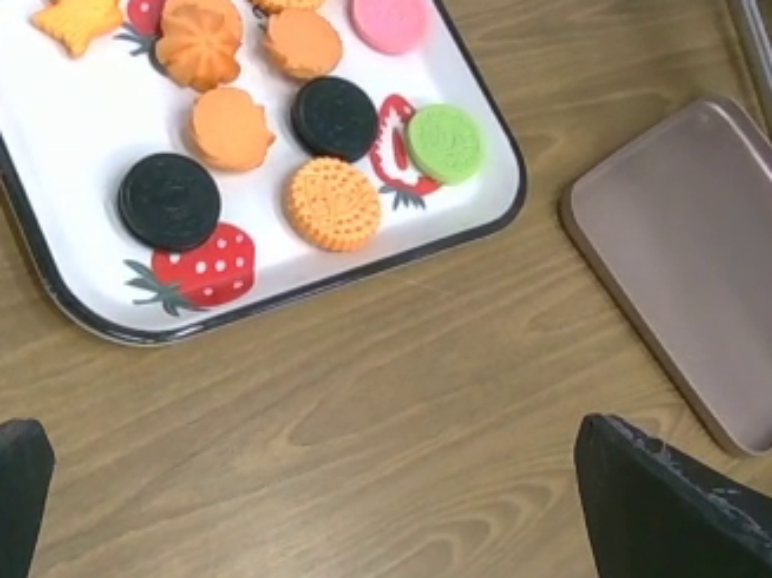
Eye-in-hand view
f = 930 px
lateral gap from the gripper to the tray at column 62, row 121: Left by 0.11 metres
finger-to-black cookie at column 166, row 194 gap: 0.28 metres
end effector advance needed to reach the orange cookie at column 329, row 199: 0.25 metres
